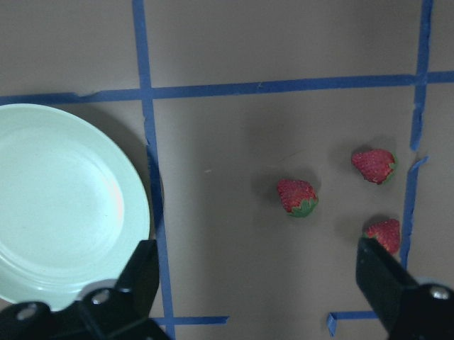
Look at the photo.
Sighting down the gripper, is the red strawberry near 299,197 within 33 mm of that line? No.
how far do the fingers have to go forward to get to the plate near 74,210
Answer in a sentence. Measured along the approach axis, the fingertips are short of the plate near 74,210 by 145 mm.
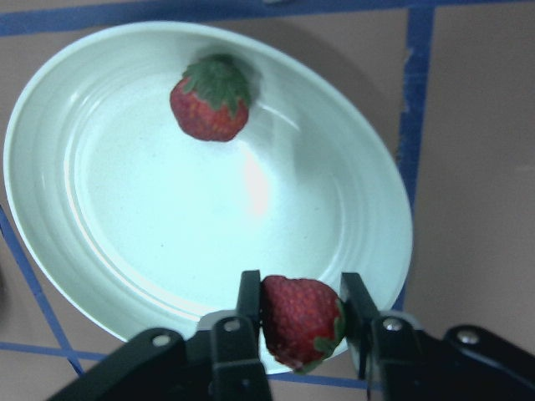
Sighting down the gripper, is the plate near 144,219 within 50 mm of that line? No.
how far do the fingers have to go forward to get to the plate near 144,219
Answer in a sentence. Measured along the approach axis, the fingertips are short of the plate near 144,219 by 58 mm.
